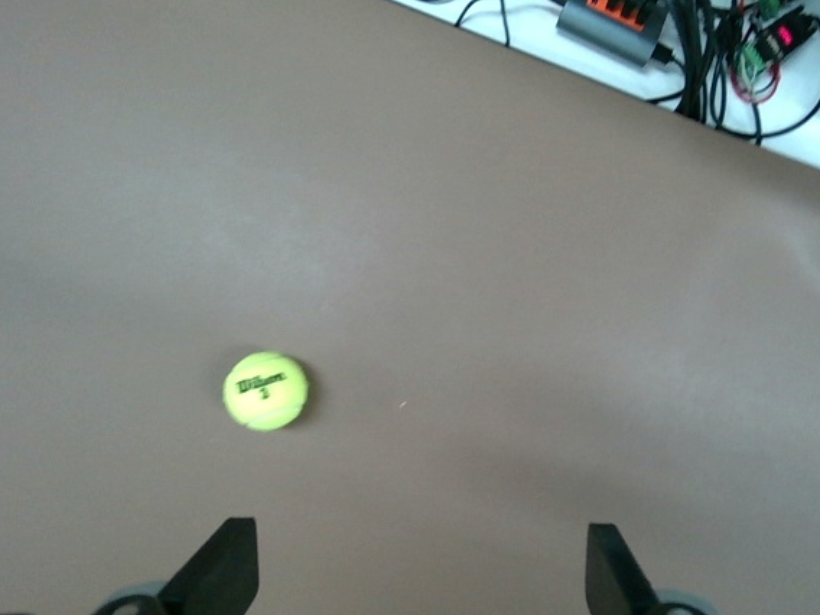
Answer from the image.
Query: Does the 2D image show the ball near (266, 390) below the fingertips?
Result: No.
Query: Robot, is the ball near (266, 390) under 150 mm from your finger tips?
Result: No.
